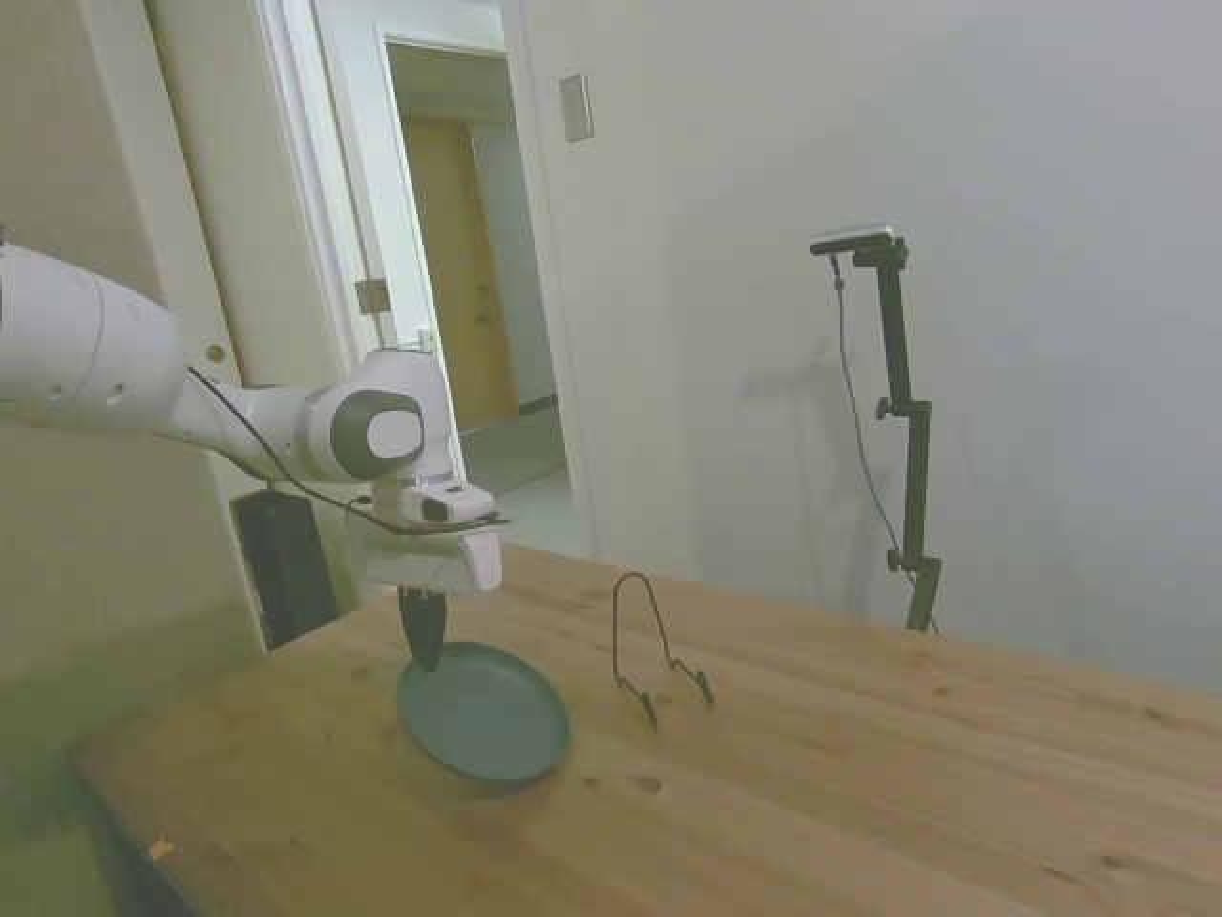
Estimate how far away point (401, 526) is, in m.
0.787
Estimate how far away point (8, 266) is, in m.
0.434
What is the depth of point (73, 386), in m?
0.473
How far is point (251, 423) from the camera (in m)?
0.706
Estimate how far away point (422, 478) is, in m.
0.768
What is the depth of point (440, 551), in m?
0.783
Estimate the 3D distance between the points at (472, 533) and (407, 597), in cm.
13.2
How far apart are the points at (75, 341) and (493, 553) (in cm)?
41.6
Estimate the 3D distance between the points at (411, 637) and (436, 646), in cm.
2.9
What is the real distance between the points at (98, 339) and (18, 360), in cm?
4.5
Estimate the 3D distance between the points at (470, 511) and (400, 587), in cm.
14.4
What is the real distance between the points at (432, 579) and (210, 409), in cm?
27.0
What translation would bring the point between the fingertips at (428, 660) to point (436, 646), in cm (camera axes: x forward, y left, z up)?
-0.6, -1.0, 1.6
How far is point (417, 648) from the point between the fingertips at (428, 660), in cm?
2.1
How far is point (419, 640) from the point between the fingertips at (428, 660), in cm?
2.7
